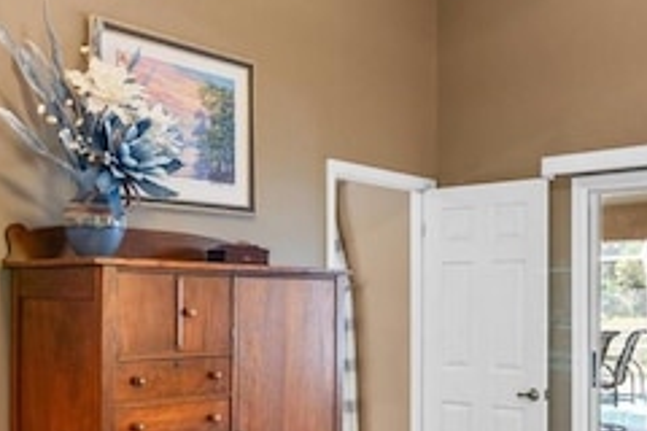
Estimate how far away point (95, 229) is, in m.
2.58
